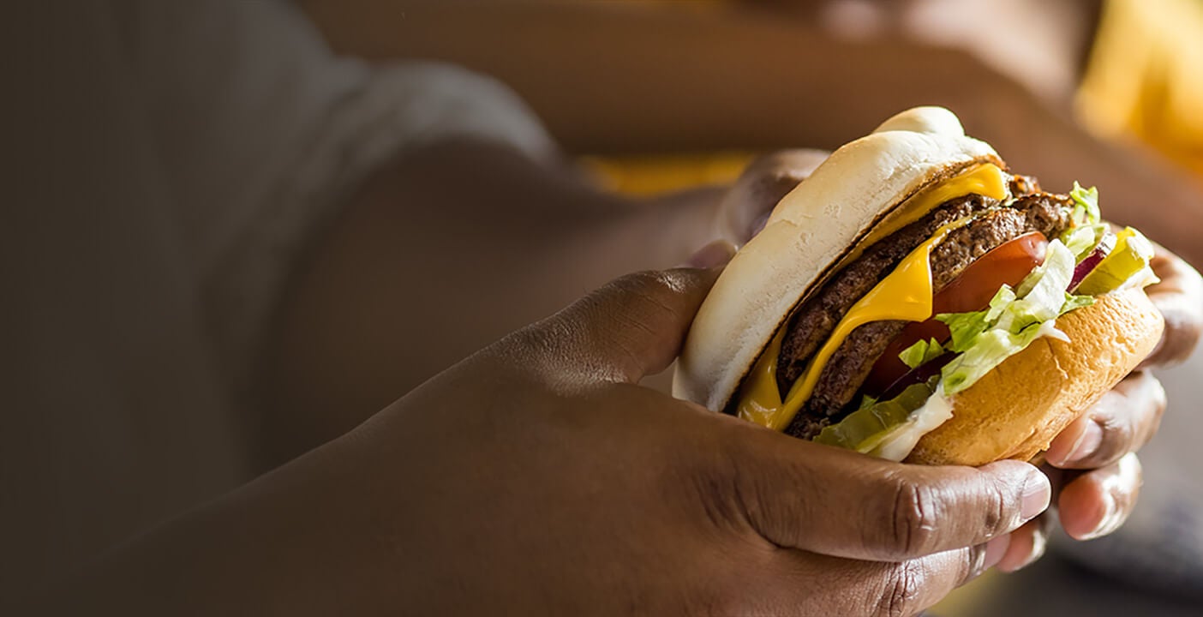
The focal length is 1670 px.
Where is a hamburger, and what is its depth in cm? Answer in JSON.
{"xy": [922, 306], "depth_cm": 39.2}
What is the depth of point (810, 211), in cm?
40.2
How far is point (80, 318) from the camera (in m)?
0.510
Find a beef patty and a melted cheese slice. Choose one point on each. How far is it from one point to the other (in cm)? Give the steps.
Beef patty: at (874, 272), depth: about 40.5 cm
Melted cheese slice: at (870, 307), depth: about 39.6 cm
Gap across the image: about 0.9 cm
Depth gap = 40.5 - 39.6 = 0.9 cm
Straight-line distance = sqrt(gap across the image^2 + depth gap^2) = sqrt(0.9^2 + 0.9^2) = 1.3 cm
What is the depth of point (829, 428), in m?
0.402
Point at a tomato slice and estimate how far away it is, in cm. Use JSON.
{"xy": [960, 301], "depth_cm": 41.1}
